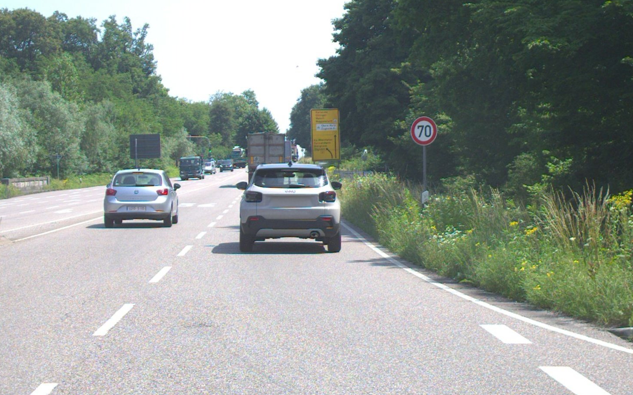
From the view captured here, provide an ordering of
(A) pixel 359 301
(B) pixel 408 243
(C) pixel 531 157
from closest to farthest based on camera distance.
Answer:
(A) pixel 359 301 < (B) pixel 408 243 < (C) pixel 531 157

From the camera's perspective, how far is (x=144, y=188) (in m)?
35.5

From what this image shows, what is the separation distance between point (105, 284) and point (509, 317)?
19.9 ft

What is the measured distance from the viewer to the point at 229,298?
17.2 meters

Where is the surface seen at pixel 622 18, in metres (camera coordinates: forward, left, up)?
(28.28, -5.81, 3.36)

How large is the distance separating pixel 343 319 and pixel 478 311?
5.43 ft

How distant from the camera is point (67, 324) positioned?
14343 mm

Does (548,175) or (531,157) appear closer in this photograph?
(548,175)

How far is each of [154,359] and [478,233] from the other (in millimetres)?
11117

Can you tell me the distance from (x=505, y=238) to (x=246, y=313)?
566cm

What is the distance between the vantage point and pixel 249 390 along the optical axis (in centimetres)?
1025

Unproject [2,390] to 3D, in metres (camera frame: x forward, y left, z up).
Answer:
(10.20, 2.15, -1.31)

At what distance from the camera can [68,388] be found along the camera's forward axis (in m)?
10.3

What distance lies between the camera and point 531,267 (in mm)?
16889

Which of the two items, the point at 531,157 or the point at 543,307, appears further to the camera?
the point at 531,157

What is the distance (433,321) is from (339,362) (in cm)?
322

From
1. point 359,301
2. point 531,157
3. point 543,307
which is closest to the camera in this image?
point 543,307

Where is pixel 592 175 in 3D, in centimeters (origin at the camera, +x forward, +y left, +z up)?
(4449, -823, 66)

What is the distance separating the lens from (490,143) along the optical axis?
66063 millimetres

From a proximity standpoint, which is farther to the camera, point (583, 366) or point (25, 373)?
point (583, 366)

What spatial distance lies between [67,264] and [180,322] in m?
8.50

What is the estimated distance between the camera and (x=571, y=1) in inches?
1167

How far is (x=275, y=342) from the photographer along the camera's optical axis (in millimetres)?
13025
